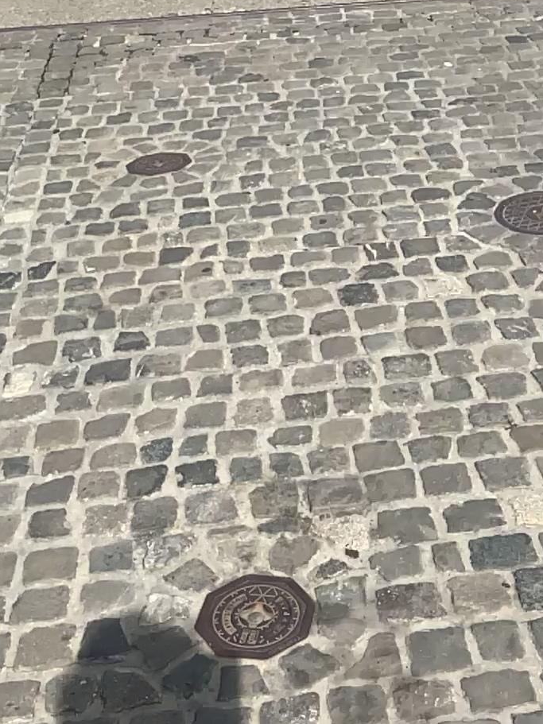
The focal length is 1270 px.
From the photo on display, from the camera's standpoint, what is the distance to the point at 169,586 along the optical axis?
225cm

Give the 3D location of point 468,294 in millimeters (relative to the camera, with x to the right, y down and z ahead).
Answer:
(466, -160, 2987)

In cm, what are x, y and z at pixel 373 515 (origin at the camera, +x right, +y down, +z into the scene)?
(19, 28, 235)

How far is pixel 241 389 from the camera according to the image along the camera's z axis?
108 inches

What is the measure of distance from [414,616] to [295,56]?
290 cm

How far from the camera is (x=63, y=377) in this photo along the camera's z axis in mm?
2843

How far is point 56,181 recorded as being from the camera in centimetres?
377

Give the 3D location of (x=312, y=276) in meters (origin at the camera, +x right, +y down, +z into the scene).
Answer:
(0.10, -0.21, 3.13)

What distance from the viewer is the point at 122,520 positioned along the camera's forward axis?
7.90 feet

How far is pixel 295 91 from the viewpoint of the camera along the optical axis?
426 centimetres

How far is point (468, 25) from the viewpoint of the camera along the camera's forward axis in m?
4.67

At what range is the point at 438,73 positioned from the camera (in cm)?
427

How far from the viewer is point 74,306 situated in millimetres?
3120
